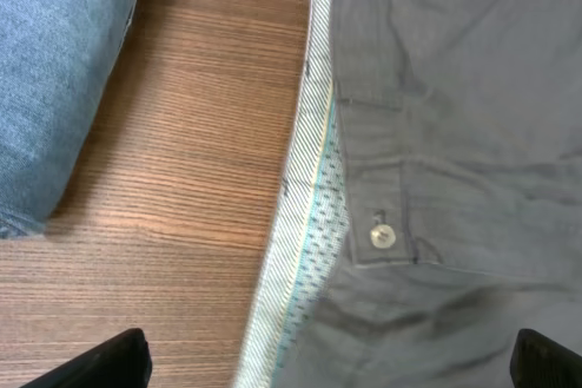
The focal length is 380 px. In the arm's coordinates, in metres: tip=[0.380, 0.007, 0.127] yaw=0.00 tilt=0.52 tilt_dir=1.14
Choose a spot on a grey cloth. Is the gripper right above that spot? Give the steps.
Grey cloth: at (526, 105)
Where the gripper would land: (278, 271)
Gap right in the picture ≈ 0.174 m
Gap up in the picture ≈ 0.115 m
Picture right, in the arm's axes = (cos(yaw), sin(yaw)) = (cos(0.00), sin(0.00)) = (1.000, 0.000)
Picture up, in the arm's axes = (-sin(yaw), cos(yaw)) = (0.000, 1.000)
Move = gap right × picture right + gap up × picture up = 0.174 × (1.000, 0.000) + 0.115 × (0.000, 1.000) = (0.174, 0.115) m
Goal = tip + move = (0.380, 0.007) + (0.174, 0.115) = (0.554, 0.122) m
Length of the move = √(0.174² + 0.115²) = 0.209 m
Lined up (within 0.02 m)? 0.209 ≥ 0.02, so no
